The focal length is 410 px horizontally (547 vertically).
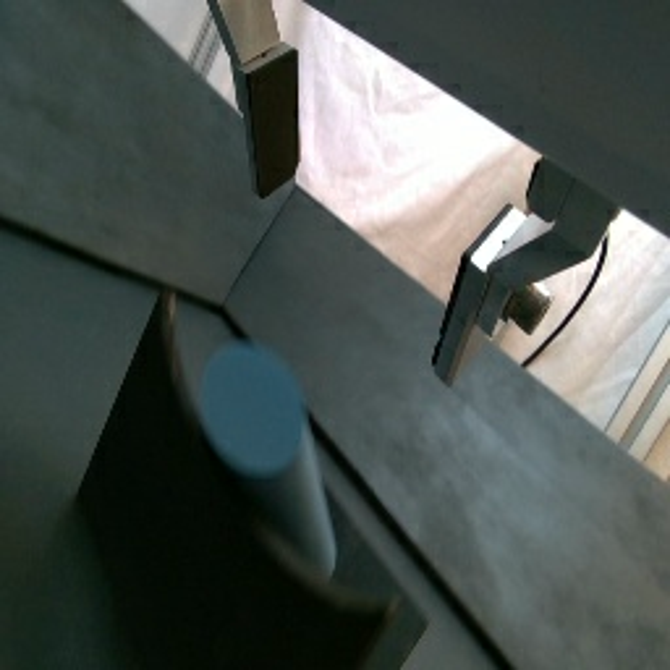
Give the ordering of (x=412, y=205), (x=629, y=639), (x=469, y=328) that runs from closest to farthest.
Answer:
1. (x=469, y=328)
2. (x=629, y=639)
3. (x=412, y=205)

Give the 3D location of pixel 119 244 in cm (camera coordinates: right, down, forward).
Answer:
(-18.6, -6.2, 36.4)

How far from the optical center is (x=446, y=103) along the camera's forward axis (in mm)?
613

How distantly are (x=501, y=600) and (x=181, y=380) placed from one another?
266 mm

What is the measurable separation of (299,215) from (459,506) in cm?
35.7

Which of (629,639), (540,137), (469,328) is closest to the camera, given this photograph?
(540,137)

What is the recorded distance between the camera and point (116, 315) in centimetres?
31.0

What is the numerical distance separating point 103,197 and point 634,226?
564 mm

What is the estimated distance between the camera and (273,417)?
0.420 ft

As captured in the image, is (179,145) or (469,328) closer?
(469,328)

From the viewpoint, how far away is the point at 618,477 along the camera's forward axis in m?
0.351

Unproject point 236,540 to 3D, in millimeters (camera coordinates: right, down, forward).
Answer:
(-27, 46, 124)

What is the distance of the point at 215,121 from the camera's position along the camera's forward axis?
0.487 metres

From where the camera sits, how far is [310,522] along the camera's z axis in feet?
0.503

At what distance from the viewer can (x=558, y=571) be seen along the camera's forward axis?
30.6cm

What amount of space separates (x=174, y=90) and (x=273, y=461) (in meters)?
0.415

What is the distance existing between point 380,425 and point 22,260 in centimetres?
29.5

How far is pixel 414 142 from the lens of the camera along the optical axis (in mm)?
625

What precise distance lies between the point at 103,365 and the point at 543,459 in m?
0.353

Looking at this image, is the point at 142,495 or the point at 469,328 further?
the point at 142,495

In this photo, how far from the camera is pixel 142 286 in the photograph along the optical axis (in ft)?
1.267

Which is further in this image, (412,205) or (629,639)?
(412,205)

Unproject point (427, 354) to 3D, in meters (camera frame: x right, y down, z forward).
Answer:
(0.105, 0.013, 0.426)
